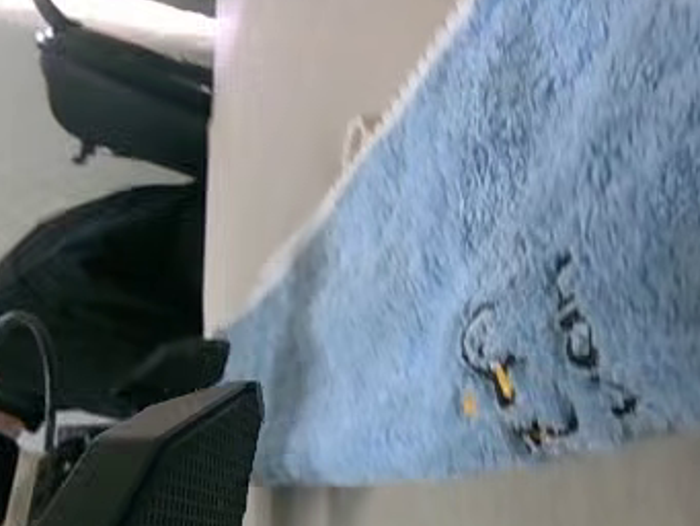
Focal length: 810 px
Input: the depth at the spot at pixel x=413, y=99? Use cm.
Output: about 19.0 centimeters
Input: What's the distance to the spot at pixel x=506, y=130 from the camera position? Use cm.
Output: about 14.6 centimeters
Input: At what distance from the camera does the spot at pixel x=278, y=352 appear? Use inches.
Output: about 12.2 inches
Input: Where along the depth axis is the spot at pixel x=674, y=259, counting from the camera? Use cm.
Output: about 8.7 centimeters
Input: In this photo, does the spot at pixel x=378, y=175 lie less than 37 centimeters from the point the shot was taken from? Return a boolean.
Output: true
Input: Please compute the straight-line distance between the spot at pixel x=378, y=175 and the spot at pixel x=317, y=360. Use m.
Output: about 0.075 meters
